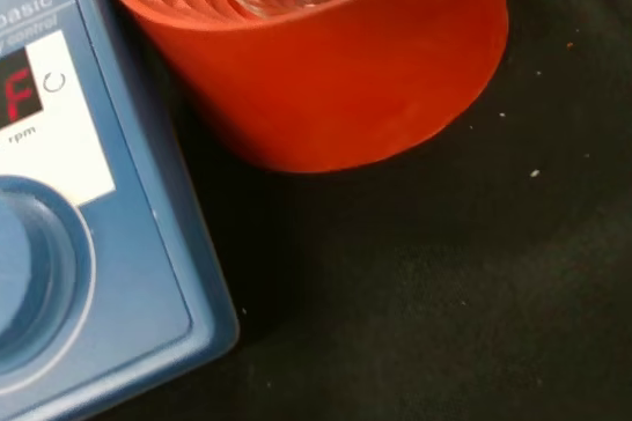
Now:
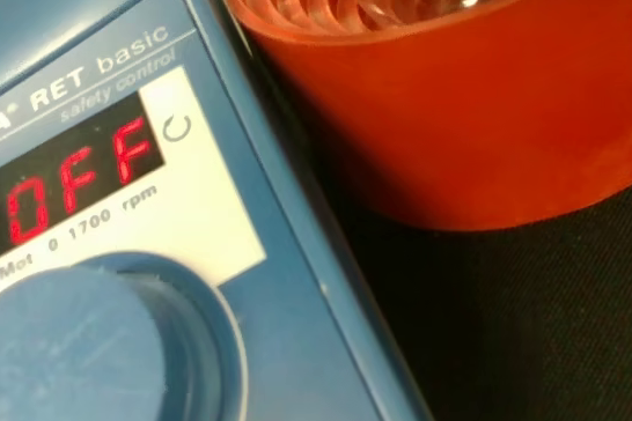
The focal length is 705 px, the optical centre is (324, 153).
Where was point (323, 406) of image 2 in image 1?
[146, 294]
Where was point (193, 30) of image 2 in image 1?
[73, 1]
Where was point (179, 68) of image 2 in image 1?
[59, 32]
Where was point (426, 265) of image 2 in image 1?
[257, 196]
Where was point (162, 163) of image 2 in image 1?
[41, 109]
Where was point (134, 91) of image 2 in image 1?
[22, 47]
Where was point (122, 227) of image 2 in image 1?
[7, 156]
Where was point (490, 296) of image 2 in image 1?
[298, 223]
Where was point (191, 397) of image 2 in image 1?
[50, 283]
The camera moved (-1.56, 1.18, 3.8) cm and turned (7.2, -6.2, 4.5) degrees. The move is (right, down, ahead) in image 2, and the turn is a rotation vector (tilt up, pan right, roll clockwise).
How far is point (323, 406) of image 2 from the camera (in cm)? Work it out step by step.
Same point in image 1: (146, 294)
Lens distortion: small
Corrected for the turn = (146, 294) rotated by (-7.2, 6.2, -4.5) degrees = (236, 396)
Shift in x = 236 - 323 = -87 px
Pixels from centre = 236 - 324 = -88 px
Depth = (focal length * move right - pixels from centre * move ahead) / shift = (705 * (-1.56) - (-88) * 3.8) / (-87) = (-1099.8 - (-334.4)) / (-87) = -765.4 / (-87) = 8.8 cm
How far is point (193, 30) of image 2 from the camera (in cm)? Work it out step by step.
Same point in image 1: (73, 1)
Lens distortion: small
Corrected for the turn = (73, 1) rotated by (-7.2, 6.2, -4.5) degrees = (152, 111)
Shift in y = 111 - 30 = 81 px
Pixels from centre = 111 - 153 = -42 px
Depth = (focal length * move down - pixels from centre * move ahead) / shift = (705 * 1.18 - (-42) * 3.8) / 81 = (831.9 - (-159.6)) / 81 = 991.5 / 81 = 12.2 cm
